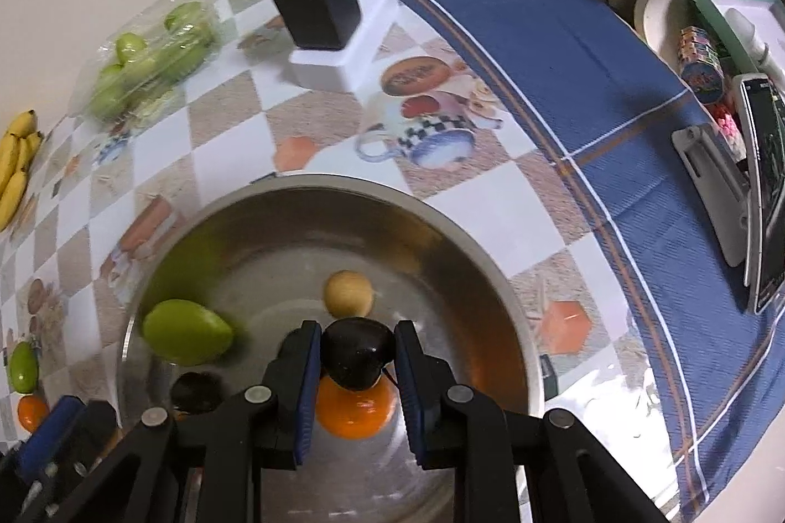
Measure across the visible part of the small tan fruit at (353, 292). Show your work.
Real size: about 2.5 cm
Edges: (323, 296), (374, 291)
Apparent size = sqrt((374 - 323)^2 + (296 - 291)^2) = 51 px
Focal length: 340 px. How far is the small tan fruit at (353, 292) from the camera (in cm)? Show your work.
Depth = focal length * real size / apparent size = 340 * 2.5 / 51 = 16.7 cm
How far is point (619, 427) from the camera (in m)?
0.13
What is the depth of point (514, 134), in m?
0.19
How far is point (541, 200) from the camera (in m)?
0.18
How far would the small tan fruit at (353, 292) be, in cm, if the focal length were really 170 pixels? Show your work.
Depth = focal length * real size / apparent size = 170 * 2.5 / 51 = 8.3 cm
